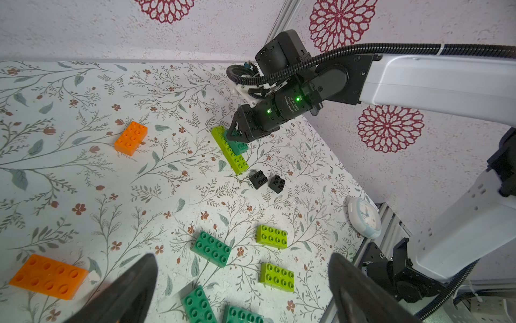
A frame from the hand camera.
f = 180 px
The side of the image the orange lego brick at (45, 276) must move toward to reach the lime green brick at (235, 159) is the right.
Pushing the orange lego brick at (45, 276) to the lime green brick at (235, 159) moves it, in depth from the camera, farther
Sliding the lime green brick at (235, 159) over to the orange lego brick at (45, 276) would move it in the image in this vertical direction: down.
